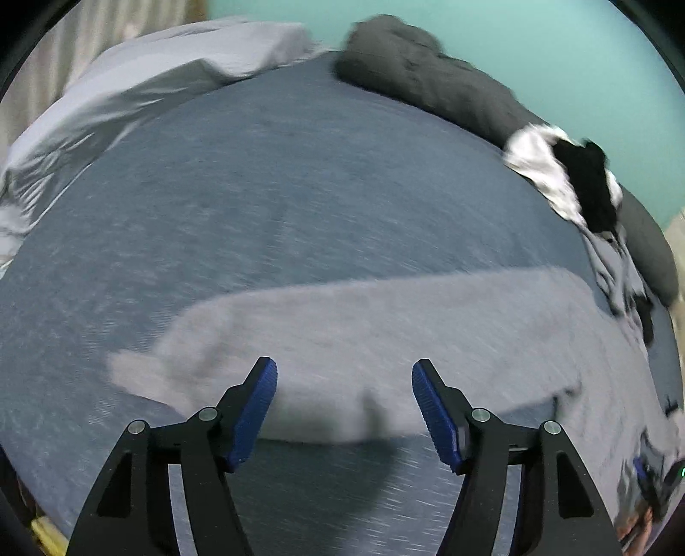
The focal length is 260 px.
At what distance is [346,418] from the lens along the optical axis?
17.8 cm

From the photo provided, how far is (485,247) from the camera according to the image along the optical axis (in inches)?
12.51

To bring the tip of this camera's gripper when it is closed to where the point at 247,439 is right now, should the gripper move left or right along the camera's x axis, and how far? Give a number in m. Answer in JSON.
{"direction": "left", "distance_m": 0.032}

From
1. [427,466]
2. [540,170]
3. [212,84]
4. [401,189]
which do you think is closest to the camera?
[427,466]

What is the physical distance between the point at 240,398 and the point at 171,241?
20.4 cm

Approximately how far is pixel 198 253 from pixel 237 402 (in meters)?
0.18

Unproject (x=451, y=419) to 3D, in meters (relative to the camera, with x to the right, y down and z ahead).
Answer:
(0.035, 0.042, 0.073)

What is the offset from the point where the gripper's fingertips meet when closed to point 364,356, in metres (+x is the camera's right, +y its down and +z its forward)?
(0.017, 0.015, 0.066)

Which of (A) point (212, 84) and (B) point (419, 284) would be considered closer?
(B) point (419, 284)

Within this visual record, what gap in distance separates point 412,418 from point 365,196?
25.4 centimetres

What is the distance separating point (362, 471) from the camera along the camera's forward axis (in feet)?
0.52

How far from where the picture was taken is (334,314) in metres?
0.21

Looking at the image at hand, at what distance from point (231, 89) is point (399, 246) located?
1.740 feet

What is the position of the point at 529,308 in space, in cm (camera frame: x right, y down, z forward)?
(22.4, 2.1, 25.9)

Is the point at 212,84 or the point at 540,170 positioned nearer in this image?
the point at 212,84

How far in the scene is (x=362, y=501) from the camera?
146mm

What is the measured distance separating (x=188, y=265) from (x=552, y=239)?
599 millimetres

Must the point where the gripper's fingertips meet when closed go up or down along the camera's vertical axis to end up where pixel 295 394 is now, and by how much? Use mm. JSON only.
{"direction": "down", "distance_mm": 40}

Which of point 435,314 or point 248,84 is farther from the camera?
point 248,84

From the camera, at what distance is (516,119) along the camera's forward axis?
0.48 meters

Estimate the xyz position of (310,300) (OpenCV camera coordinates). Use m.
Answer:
(-0.027, 0.007, 0.209)

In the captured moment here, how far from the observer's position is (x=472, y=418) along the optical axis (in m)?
0.07

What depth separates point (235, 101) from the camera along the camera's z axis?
0.39 m

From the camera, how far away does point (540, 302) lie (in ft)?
0.87

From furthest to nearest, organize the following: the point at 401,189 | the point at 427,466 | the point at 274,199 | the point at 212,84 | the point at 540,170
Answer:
the point at 540,170
the point at 212,84
the point at 401,189
the point at 274,199
the point at 427,466

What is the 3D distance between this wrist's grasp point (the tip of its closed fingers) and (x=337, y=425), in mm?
76

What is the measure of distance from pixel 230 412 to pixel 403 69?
740mm
